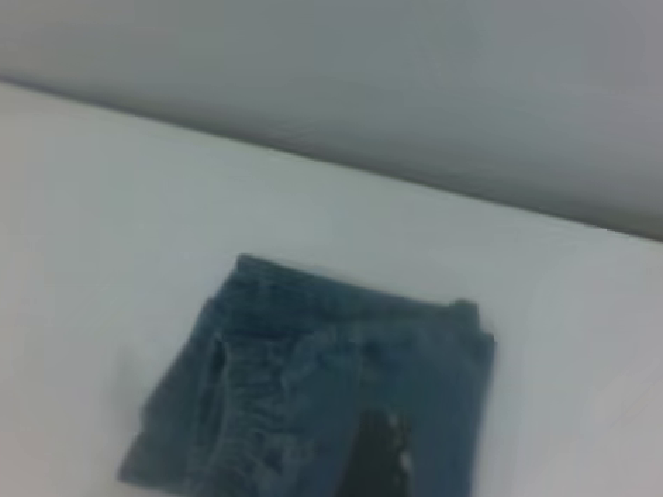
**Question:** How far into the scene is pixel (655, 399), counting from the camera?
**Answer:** ~0.66 m

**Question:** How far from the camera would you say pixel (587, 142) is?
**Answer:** ~0.77 m

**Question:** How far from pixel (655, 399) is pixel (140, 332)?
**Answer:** ~0.44 m

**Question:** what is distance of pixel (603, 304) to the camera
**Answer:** ~0.71 m

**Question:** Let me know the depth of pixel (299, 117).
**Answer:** ~0.88 m

